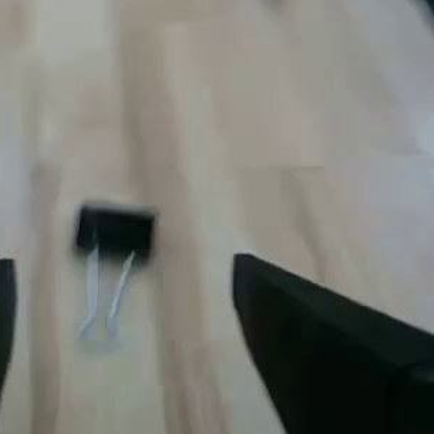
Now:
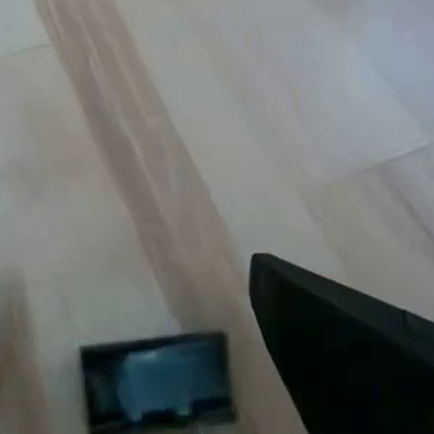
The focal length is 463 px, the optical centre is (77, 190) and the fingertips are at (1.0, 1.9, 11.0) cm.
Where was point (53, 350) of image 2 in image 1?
[66, 208]
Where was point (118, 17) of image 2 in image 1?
[162, 51]
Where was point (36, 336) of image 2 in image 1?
[60, 200]
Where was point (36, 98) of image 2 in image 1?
[96, 84]
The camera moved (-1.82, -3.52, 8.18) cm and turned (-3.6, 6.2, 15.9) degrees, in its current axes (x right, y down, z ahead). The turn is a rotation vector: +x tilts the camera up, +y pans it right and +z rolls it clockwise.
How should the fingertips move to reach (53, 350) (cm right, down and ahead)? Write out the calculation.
Match in image 1: (66, 208)
Lens distortion: small
Without the rotation = (66, 208) rotated by (3.6, -6.2, -15.9) degrees = (18, 189)
Shift in y = 189 - 350 = -161 px
Pixels from centre = 189 - 190 = -1 px
Depth = (focal length * move down - pixels from centre * move ahead) / shift = (463 * (-3.52) - (-1) * 8.18) / (-161) = (-1629.76 - (-8.18)) / (-161) = -1621.58 / (-161) = 10.1 cm
Right of the camera = (x - centre x) * depth / focal length = (53 - 77) * 10.1 / 463 = -0.5 cm
Down from the camera = (y - centre y) * depth / focal length = (350 - 190) * 10.1 / 463 = 3.5 cm
From the fingertips = (right, down, depth) - fingertips = (-0.5, 3.5, 10.1) - (1.0, 1.9, 11.0) = (-1.5, 1.6, -0.9) cm
Between the fingers? maybe
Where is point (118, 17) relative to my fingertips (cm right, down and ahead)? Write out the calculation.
Match in image 1: (162, 51)
Lens distortion: small
Without the rotation = (162, 51) rotated by (3.6, -6.2, -15.9) degrees = (67, 9)
Shift in x = 67 - 118 = -51 px
Pixels from centre = 67 - 77 = -10 px
Depth = (focal length * move right - pixels from centre * move ahead) / shift = (463 * (-1.82) - (-10) * 8.18) / (-51) = (-842.66 - (-81.8)) / (-51) = -760.86 / (-51) = 14.9 cm
Right of the camera = (x - centre x) * depth / focal length = (118 - 77) * 14.9 / 463 = 1.3 cm
Down from the camera = (y - centre y) * depth / focal length = (17 - 190) * 14.9 / 463 = -5.6 cm
From the fingertips = (right, down, depth) - fingertips = (1.3, -5.6, 14.9) - (1.0, 1.9, 11.0) = (0.3, -7.5, 3.9) cm
Between the fingers? no
